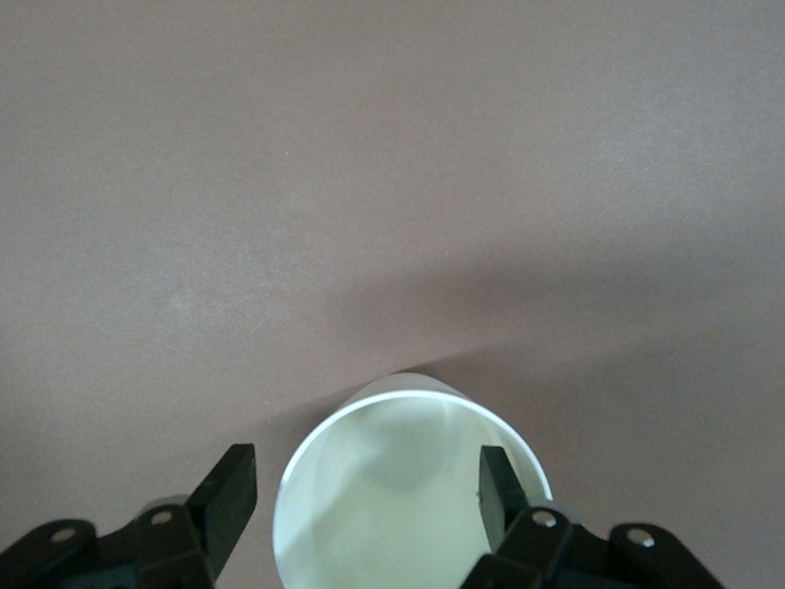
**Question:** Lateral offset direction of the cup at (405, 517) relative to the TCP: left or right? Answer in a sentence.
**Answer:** Aligning the TCP with the cup at (405, 517) requires a shift to the right.

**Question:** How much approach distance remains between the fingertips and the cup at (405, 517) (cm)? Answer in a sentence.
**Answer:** Looking down the gripper's axis, the fingertips are behind the cup at (405, 517) by 2.4 cm.

